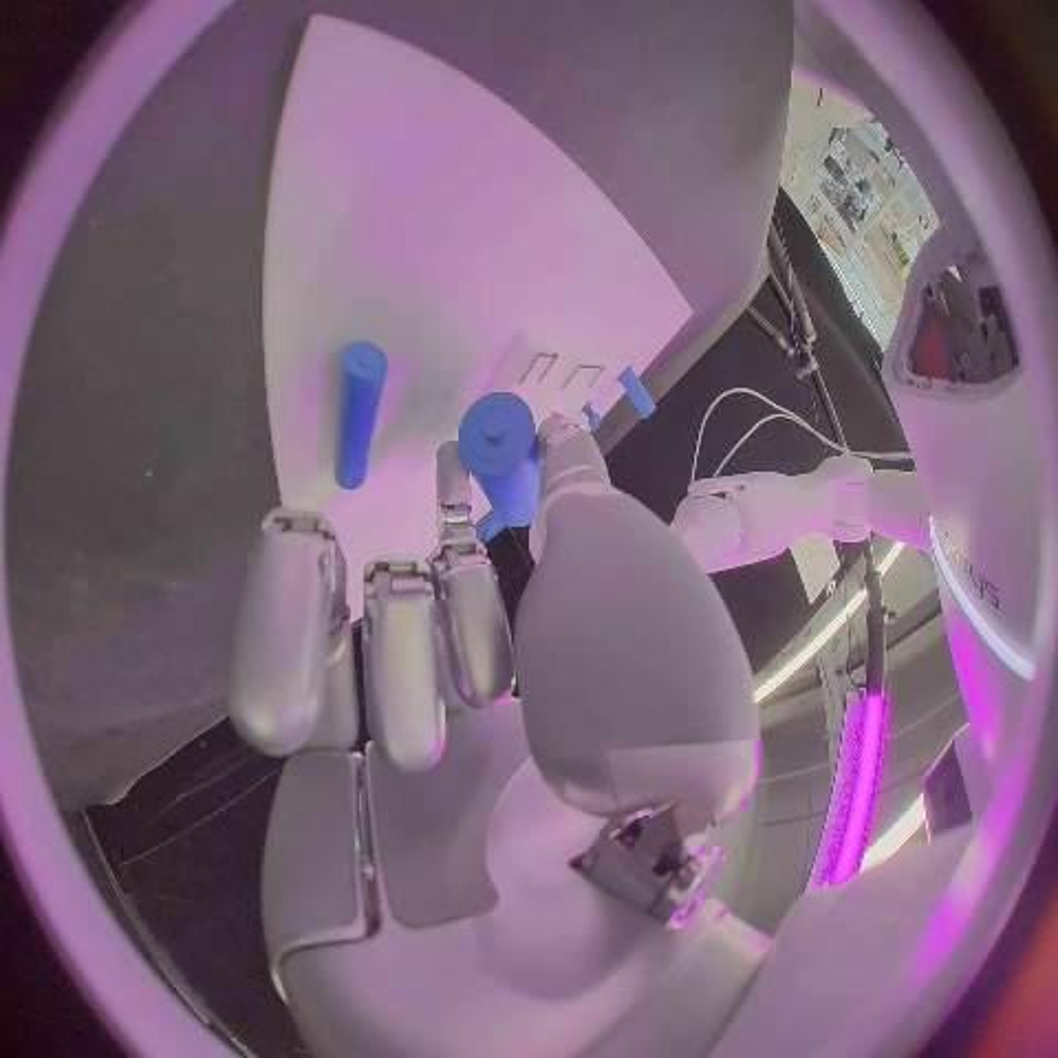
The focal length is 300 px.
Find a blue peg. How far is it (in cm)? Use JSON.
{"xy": [358, 413], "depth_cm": 8.3}
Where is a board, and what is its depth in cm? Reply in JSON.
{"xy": [439, 201], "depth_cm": 6.0}
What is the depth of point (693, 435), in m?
0.69
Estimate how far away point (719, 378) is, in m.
0.62
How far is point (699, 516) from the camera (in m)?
0.36
